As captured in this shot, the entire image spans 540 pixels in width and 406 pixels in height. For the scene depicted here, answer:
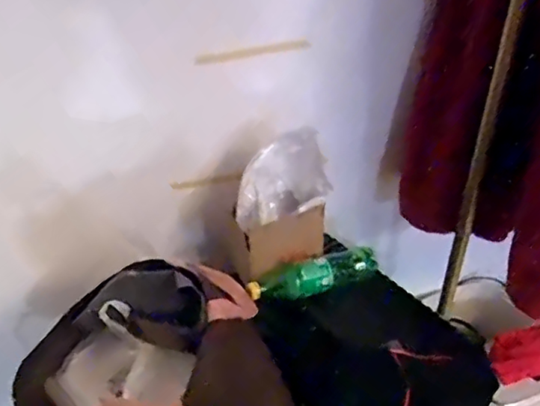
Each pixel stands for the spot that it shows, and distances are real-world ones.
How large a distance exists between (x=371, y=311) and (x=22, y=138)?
1.920ft

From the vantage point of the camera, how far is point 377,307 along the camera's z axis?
2.830 ft

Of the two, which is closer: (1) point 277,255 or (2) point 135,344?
(2) point 135,344

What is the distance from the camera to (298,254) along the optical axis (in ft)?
2.918

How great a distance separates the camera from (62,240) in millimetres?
916

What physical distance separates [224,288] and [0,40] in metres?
0.466

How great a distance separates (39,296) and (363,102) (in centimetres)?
61.2

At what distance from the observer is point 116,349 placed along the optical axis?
0.692 meters

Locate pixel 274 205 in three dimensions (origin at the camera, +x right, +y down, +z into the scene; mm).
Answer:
(7, 4, 868)

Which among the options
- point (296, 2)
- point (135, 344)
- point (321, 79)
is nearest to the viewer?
point (135, 344)

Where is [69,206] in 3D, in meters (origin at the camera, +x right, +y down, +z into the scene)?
(-0.318, 0.005, 0.900)

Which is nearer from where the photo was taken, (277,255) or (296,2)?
(296,2)

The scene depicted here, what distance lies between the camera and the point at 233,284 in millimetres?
782

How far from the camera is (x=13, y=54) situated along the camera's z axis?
807 millimetres

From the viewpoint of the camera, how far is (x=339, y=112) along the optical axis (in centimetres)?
90.0

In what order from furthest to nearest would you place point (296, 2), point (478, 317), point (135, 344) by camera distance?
point (478, 317)
point (296, 2)
point (135, 344)

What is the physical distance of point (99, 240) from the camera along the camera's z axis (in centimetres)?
92.0

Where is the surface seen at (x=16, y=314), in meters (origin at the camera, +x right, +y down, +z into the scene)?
(-0.419, 0.184, 0.940)

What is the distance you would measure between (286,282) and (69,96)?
0.430 metres

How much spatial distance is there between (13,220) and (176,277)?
375mm

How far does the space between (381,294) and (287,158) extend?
0.255 metres

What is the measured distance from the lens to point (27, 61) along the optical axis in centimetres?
81.7

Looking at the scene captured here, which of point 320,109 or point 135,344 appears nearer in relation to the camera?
point 135,344
